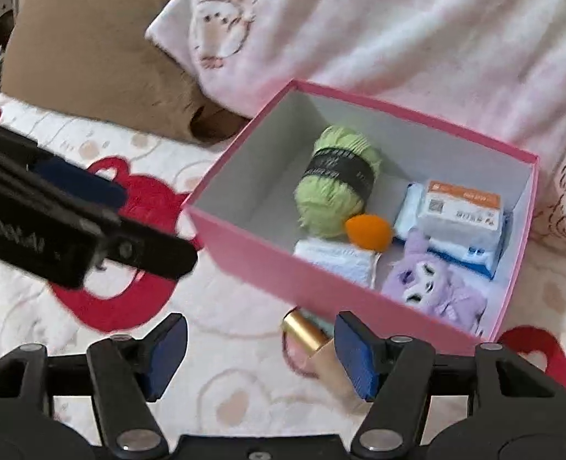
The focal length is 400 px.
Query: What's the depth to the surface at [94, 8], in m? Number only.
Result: 0.536
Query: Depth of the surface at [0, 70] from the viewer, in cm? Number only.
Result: 81.9
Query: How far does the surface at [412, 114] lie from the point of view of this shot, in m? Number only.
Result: 0.388
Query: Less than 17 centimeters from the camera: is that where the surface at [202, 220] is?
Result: no
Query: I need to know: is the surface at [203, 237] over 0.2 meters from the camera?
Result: yes
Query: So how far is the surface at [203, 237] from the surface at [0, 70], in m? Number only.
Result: 0.888
